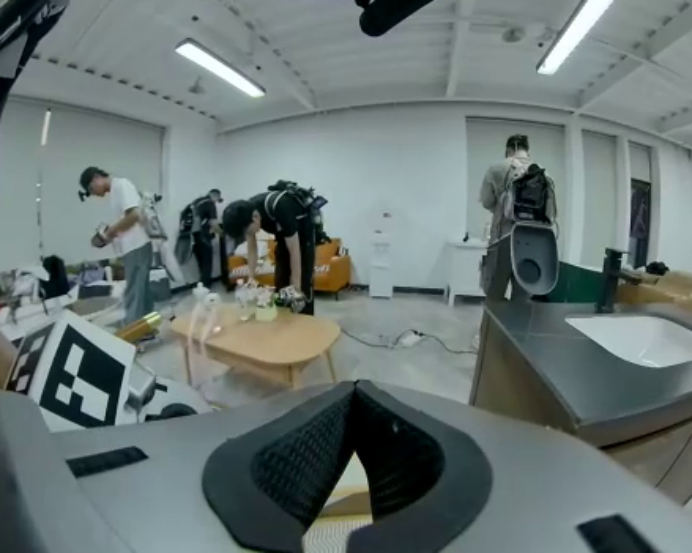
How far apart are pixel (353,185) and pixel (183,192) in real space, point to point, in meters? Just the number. 2.636
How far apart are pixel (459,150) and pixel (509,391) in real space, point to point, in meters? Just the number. 3.173
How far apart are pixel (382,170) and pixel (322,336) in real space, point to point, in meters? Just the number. 2.630
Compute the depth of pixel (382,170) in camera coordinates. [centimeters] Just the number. 302.7
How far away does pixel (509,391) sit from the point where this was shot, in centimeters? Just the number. 40.9
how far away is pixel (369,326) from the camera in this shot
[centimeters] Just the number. 224.1
